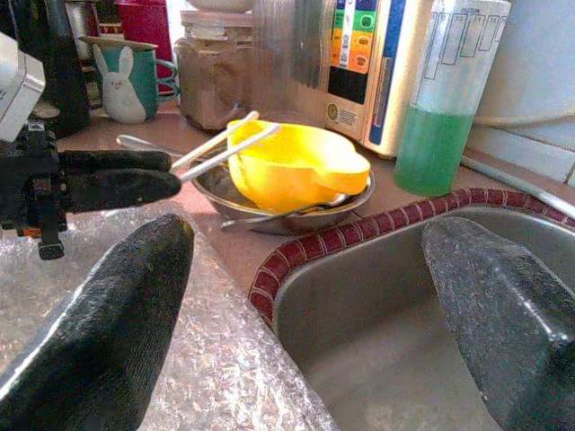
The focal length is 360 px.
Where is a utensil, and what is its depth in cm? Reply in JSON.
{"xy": [246, 224], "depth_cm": 28.0}
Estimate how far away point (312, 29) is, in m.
0.403
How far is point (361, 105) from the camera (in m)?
0.406
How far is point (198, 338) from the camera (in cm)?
17.3
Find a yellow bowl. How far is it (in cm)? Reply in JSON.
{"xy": [300, 172], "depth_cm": 26.3}
